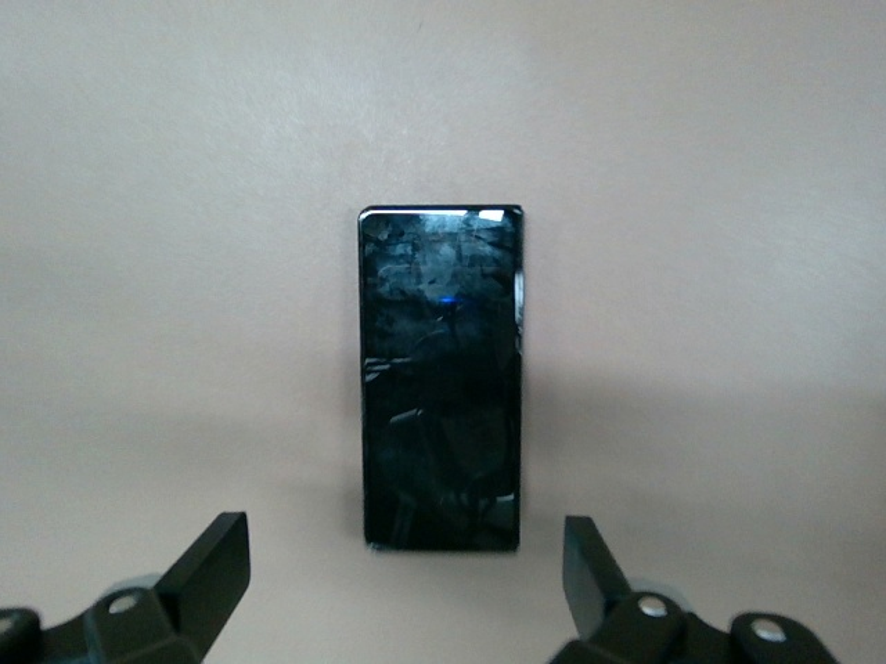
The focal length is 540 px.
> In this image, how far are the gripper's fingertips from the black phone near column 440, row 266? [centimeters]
Looks like 10.8 centimeters.
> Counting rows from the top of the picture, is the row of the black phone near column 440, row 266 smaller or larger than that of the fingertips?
The row number is smaller for the black phone near column 440, row 266.
